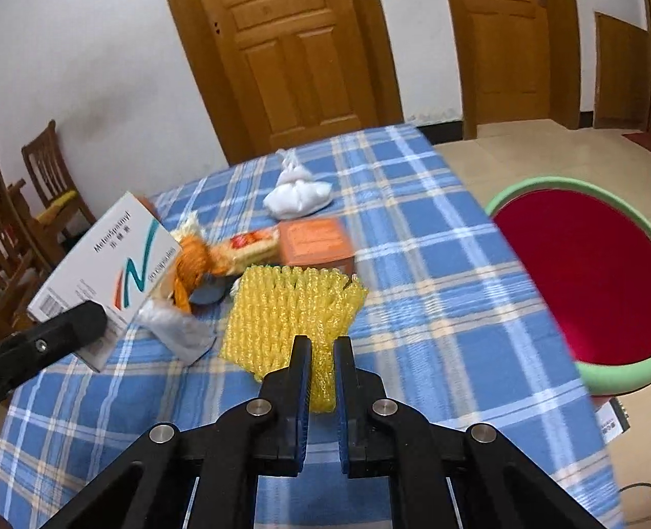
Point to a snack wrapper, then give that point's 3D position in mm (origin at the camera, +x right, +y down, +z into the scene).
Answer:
[250, 246], at (-59, -14, 243)

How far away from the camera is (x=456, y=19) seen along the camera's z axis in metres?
1.145

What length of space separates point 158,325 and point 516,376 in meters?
0.242

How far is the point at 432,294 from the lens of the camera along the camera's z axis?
20.6 cm

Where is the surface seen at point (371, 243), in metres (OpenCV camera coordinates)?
(0.038, -0.018, 0.261)

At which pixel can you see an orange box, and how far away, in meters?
[313, 241], 0.202 meters

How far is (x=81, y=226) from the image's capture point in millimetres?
1707

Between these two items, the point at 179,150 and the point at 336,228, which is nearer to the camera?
the point at 336,228

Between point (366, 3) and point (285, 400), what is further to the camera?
point (366, 3)

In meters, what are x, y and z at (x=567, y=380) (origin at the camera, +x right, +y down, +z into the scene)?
(0.139, 0.066, 0.133)

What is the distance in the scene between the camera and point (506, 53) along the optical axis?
139.7cm

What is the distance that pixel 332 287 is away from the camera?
13.2cm

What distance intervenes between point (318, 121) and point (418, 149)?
152.0cm

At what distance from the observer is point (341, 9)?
126.8 centimetres

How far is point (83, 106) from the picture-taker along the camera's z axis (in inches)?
48.35

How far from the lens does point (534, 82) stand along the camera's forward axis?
1.510 meters

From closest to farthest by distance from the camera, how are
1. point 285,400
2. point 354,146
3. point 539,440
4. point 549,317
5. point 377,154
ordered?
point 285,400 → point 539,440 → point 549,317 → point 377,154 → point 354,146

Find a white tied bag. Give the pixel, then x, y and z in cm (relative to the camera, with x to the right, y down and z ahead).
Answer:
[295, 195], at (-2.9, -6.7, 30.4)

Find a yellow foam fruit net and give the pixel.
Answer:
(289, 317)

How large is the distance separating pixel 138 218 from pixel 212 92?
1.575 meters

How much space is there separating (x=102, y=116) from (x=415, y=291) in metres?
1.898
